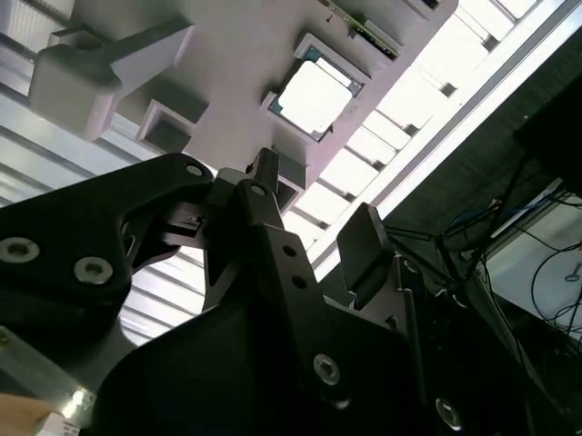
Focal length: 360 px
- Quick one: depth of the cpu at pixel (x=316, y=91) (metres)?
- That's 0.257 m.
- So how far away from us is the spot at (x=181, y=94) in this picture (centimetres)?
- 27.5 cm, roughly.
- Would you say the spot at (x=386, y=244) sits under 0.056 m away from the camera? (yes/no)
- no
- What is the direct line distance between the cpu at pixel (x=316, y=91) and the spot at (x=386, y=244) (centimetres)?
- I'd say 15.9 cm.
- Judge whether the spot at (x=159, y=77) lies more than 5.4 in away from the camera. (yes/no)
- yes
